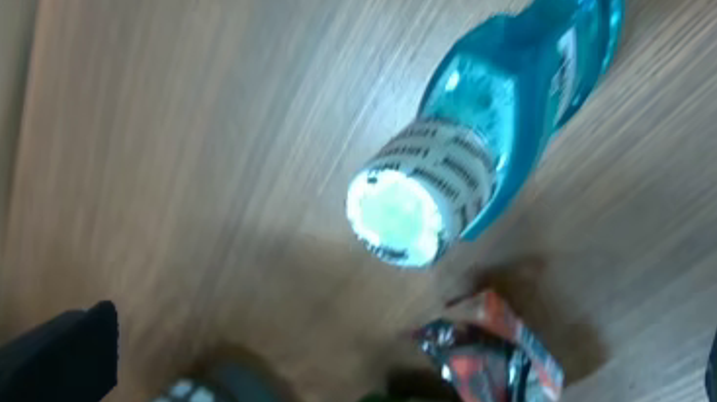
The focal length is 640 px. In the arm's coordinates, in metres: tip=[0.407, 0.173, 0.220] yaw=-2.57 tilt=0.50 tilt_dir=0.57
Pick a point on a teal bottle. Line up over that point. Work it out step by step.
Teal bottle: at (520, 71)
Where the gripper would land: (656, 2)
Gap right in the image ≈ -0.019 m
Gap up in the image ≈ 0.006 m, ignoring height (the point only appears below the landing spot because of the viewpoint)
Image right, in the arm's axes = (cos(yaw), sin(yaw)) = (cos(-2.57), sin(-2.57)) = (-0.841, -0.541)
Image up, in the arm's axes = (-sin(yaw), cos(yaw)) = (0.541, -0.841)
Move = gap right × image right + gap up × image up = -0.019 × (-0.841, -0.541) + 0.006 × (0.541, -0.841) = (0.019, 0.005) m
New position = tip + move = (0.407, 0.173) + (0.019, 0.005) = (0.426, 0.178) m
Distance to move = √(0.019² + 0.005²) = 0.01965 m
Lined up before moving (within 0.02 m)? 0.01965 < 0.02, so yes
